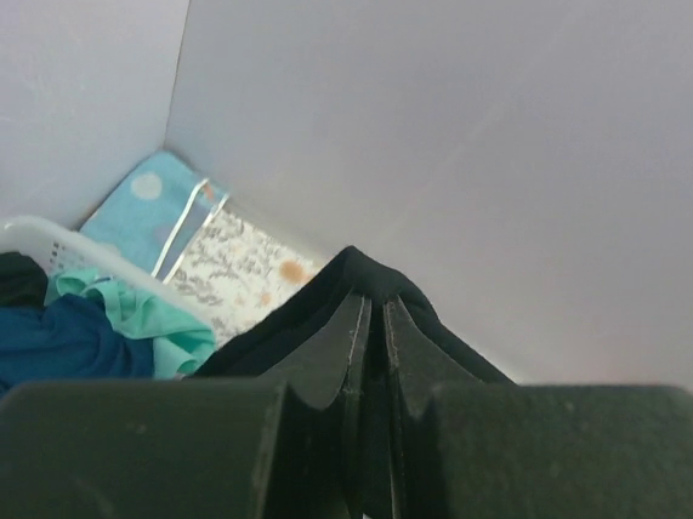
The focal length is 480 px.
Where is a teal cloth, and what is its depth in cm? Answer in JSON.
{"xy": [138, 315], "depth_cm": 50.9}
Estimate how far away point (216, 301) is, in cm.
67.0
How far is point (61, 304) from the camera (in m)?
0.491
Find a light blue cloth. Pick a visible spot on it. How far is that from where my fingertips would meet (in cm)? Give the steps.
Where the fingertips would meet: at (374, 299), depth ≈ 14.9 cm
Light blue cloth: at (136, 220), depth ≈ 66.6 cm
Ahead = object depth − fingertip depth = 66.6 − 14.9 = 51.7 cm
Right of the fingertips ≈ -34.0 cm
Down from the fingertips ≈ -4.9 cm
Total distance = √(ahead² + right² + down²) = √(51.7² + (-34.0)² + (-4.9)²) = 62.1 cm
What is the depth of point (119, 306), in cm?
51.3
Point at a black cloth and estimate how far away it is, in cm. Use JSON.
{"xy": [22, 279], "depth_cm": 50.5}
